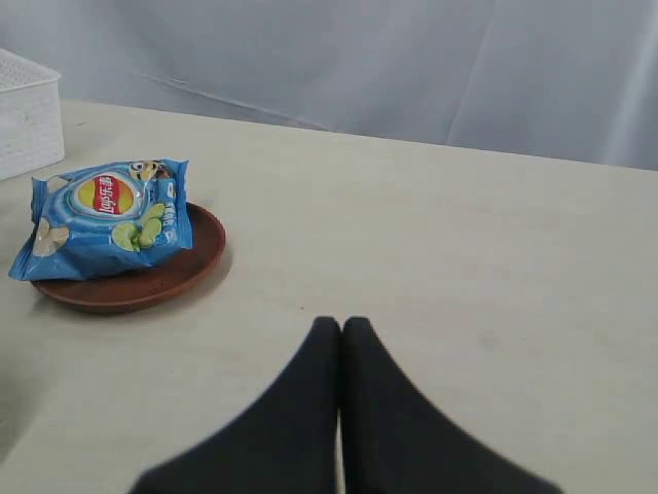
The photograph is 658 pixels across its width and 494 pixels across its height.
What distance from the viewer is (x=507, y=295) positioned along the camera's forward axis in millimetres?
422

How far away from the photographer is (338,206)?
0.520 m

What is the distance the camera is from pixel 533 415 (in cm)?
32.5

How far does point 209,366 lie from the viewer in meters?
0.332

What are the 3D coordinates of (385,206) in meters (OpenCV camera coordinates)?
(0.060, -0.022, 0.529)

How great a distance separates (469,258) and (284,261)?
0.169 m

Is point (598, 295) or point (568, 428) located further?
point (598, 295)

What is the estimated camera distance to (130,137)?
60.8 cm

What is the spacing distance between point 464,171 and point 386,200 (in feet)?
0.434

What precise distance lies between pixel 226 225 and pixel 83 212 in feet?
0.419

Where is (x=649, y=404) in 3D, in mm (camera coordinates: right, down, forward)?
(215, 119, 341)

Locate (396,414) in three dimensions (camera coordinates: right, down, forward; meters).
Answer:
(0.010, 0.028, 0.076)

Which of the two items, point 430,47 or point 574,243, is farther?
point 430,47

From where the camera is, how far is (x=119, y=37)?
0.844 metres

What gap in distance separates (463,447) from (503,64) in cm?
78.2

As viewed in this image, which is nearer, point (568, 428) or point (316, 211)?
point (568, 428)

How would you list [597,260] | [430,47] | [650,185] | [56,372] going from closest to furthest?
[56,372]
[597,260]
[650,185]
[430,47]

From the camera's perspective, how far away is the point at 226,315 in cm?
37.4

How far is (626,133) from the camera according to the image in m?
0.781

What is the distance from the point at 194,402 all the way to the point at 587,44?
0.714 m

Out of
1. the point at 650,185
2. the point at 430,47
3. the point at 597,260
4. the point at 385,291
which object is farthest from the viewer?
the point at 430,47

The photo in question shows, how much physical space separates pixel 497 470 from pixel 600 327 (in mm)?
395

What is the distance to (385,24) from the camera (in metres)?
0.767
